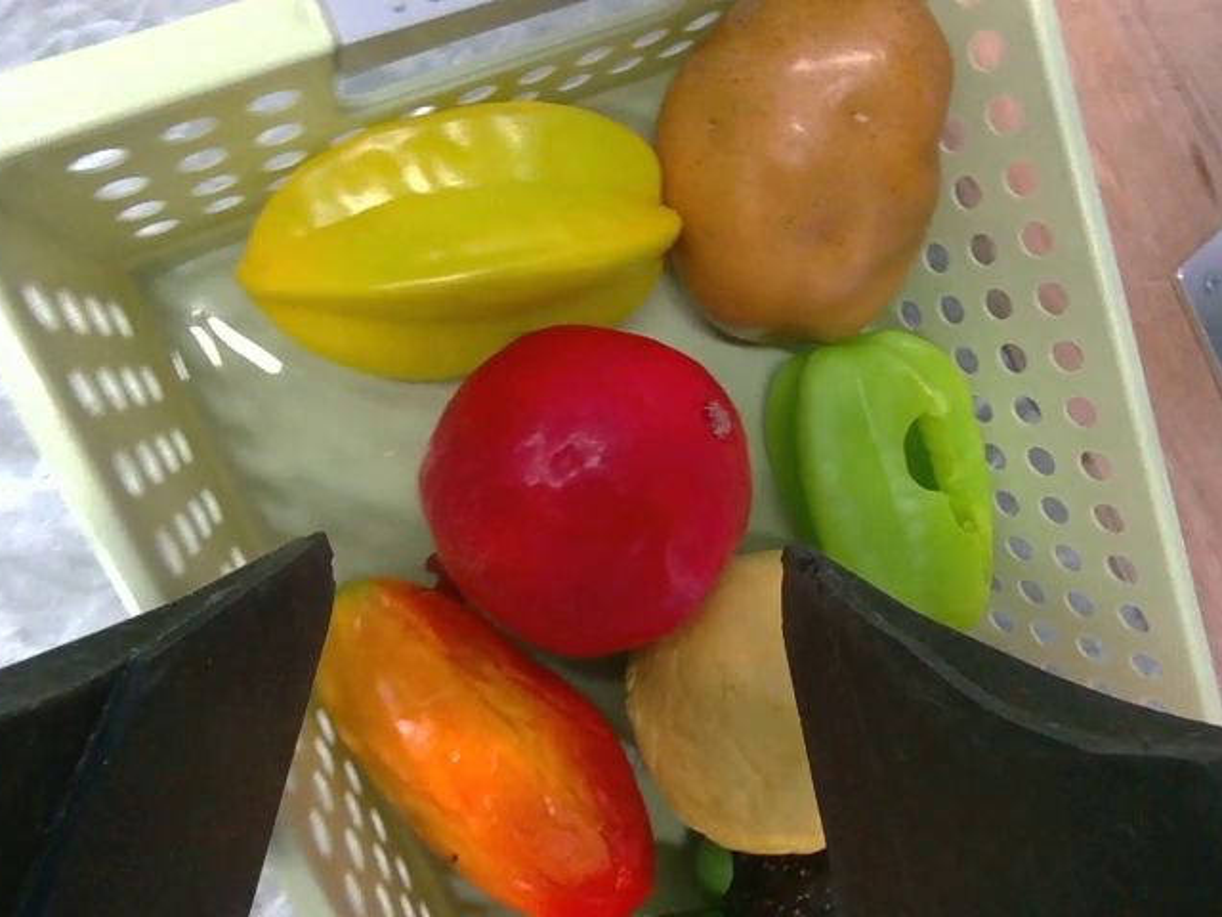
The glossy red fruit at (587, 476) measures 6.8 cm across.
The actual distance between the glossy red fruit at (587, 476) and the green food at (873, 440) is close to 9.0 cm.
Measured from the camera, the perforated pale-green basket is 13.3 cm away.
